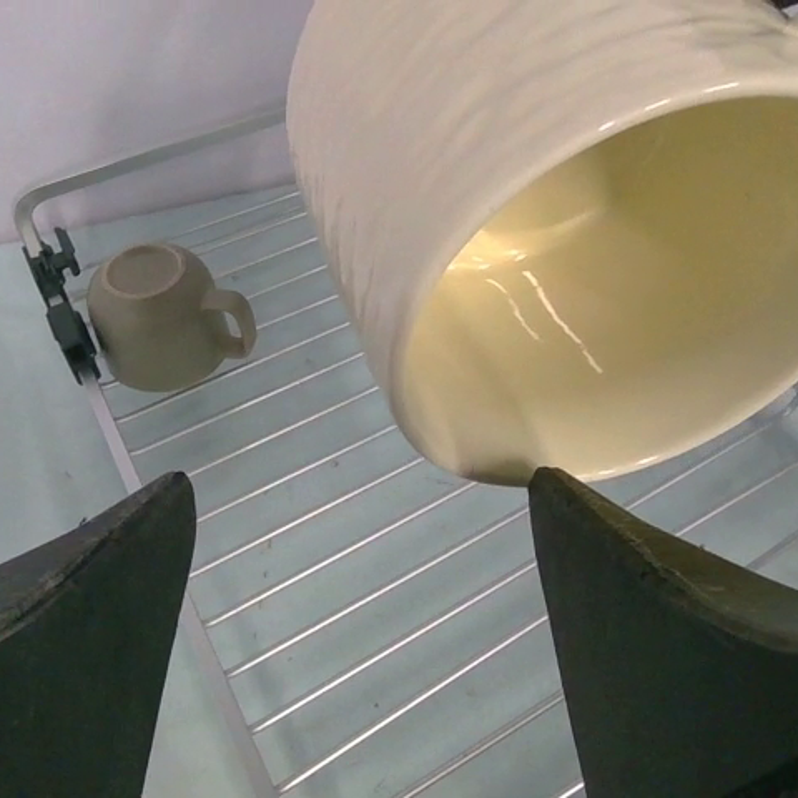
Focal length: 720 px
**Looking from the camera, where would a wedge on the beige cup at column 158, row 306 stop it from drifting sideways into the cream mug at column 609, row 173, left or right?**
right

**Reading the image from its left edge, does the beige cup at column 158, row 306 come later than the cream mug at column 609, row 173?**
no

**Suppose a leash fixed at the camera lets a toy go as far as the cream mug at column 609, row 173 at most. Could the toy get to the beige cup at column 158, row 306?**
no

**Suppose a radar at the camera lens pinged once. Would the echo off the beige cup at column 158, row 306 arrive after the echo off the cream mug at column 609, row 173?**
yes

